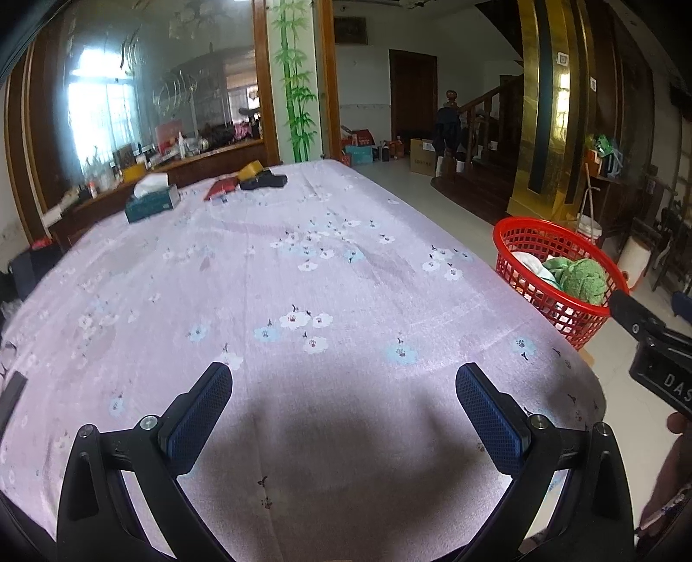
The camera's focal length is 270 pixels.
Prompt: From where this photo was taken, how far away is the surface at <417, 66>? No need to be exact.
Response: The distance from the camera to the surface at <417, 66> is 340 centimetres.

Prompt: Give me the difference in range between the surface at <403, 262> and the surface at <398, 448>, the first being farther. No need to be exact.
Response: The distance from the camera to the surface at <403, 262> exceeds that to the surface at <398, 448> by 15 centimetres.

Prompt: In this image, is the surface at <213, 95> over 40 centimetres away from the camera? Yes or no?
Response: Yes

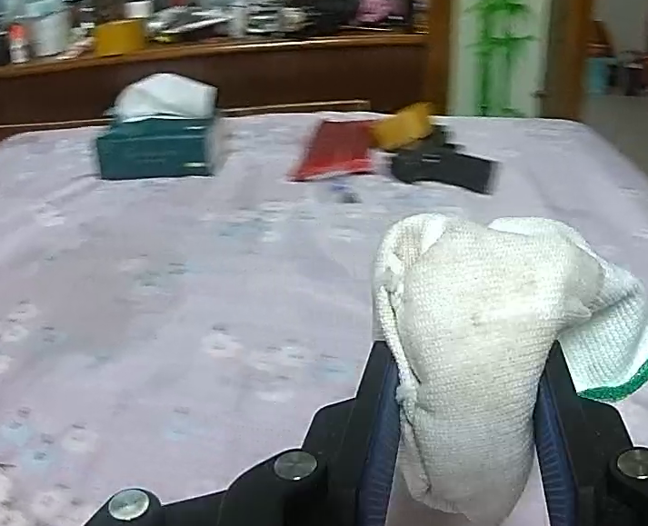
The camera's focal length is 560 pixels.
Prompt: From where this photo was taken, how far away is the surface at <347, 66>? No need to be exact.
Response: The distance from the camera to the surface at <347, 66> is 90 centimetres.

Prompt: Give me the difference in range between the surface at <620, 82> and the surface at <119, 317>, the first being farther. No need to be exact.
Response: The distance from the camera to the surface at <620, 82> exceeds that to the surface at <119, 317> by 329 centimetres.

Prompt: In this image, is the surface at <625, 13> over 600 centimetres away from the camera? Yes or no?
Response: No

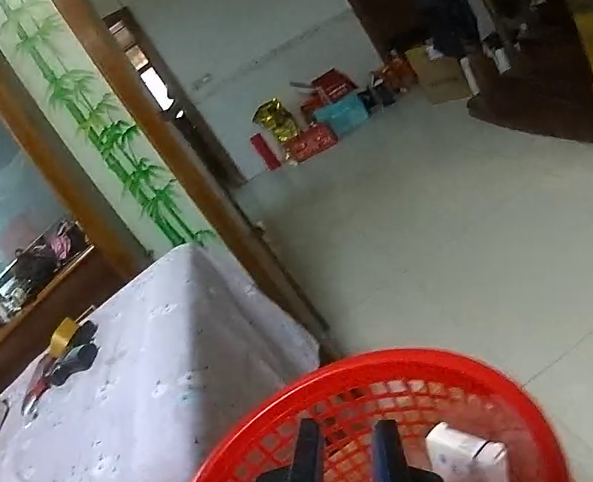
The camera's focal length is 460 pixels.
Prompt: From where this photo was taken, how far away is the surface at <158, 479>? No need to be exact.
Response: The distance from the camera to the surface at <158, 479> is 31 centimetres.

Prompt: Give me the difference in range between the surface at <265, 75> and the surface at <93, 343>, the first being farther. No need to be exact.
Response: The distance from the camera to the surface at <265, 75> exceeds that to the surface at <93, 343> by 363 centimetres.

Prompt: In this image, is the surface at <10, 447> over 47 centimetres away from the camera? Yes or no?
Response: Yes

